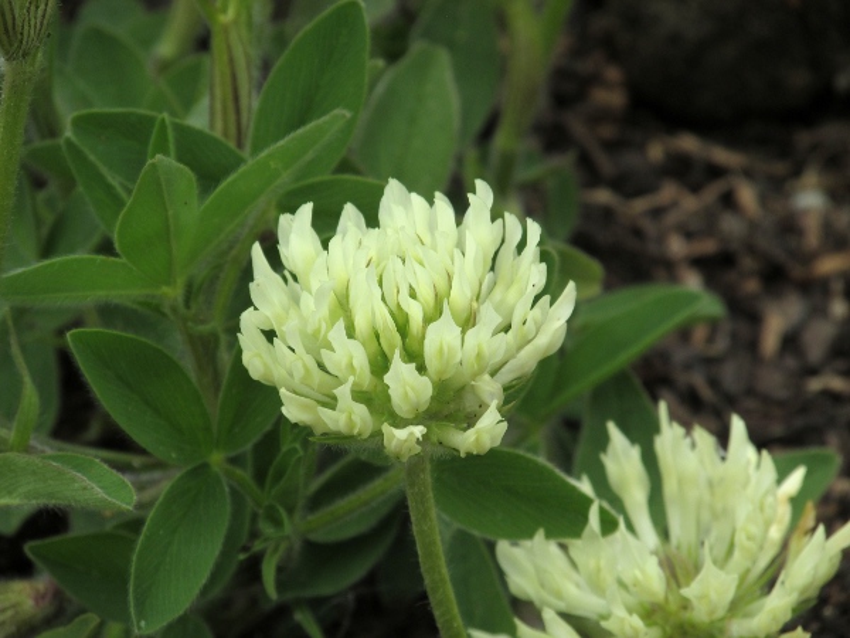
Distance from camera: which is greater, the cream-white flower head seen at (x=403, y=322) or point (x=543, y=131)? Answer in a sentence.

That's point (x=543, y=131).

Estimate the true distance between the green leaf seen at (x=619, y=336) and point (x=543, y=131). Use cm. Answer in a sentence.

My estimate is 9.7 cm.

Report the depth value at the green leaf seen at (x=619, y=336). Use cm. Tell me briefly.

24.2 cm, roughly.

